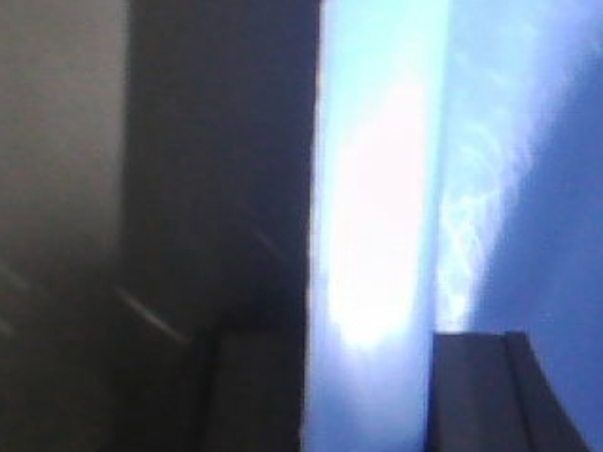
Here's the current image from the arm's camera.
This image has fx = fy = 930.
> Pick the farther one: point 46,235 or point 365,409.
[1] point 46,235 [2] point 365,409
1
> I need to know which of point 241,34 and point 365,69 is farther from the camera.
[1] point 365,69 [2] point 241,34
2
> What's the depth of point 157,288 in this frame?
[1] 9.6 cm [2] 13.9 cm
2
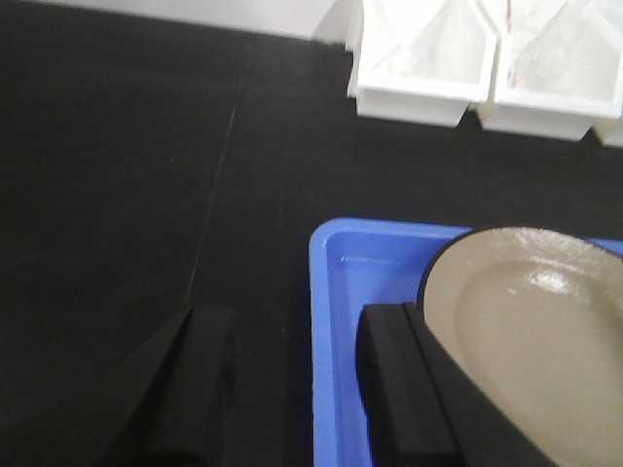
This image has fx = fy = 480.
> Pick the farther one: point 256,344 or point 176,395.
[1] point 176,395 [2] point 256,344
2
> I need to know which of point 408,60 and point 476,279 is farther from the camera.
[1] point 476,279 [2] point 408,60
2
> What's the depth of point 203,42 in this frame?
[1] 70.0 cm [2] 255.3 cm [3] 487.6 cm [4] 133.7 cm
1
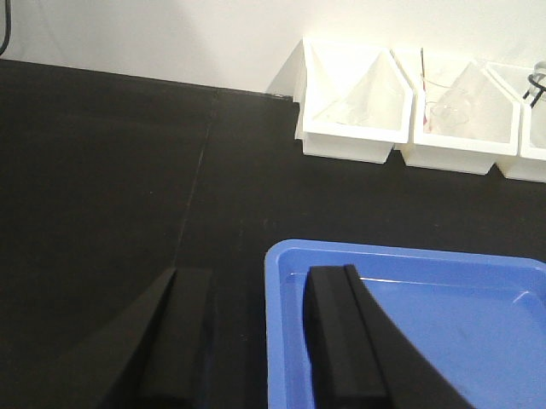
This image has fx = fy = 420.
> Pick the farther one: point 392,61 or point 120,262.
[1] point 120,262 [2] point 392,61
2
> I need to know which of point 460,364 and point 161,80 is farther from the camera.
[1] point 161,80 [2] point 460,364
1
> What's the depth of point 83,215 in this frame?
[1] 49.6 cm [2] 28.6 cm [3] 16.5 cm
1
